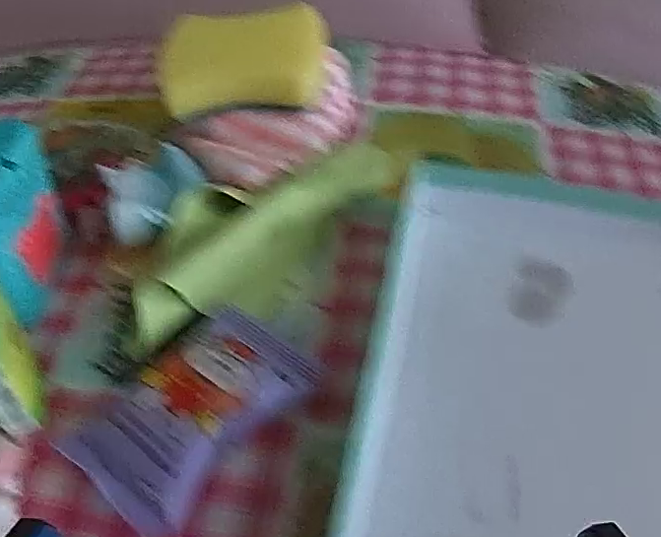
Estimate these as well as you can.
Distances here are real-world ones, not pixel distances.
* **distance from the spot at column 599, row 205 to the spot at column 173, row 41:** 264 mm.
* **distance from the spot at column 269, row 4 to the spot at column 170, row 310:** 417 mm.
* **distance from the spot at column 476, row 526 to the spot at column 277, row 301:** 142 mm.
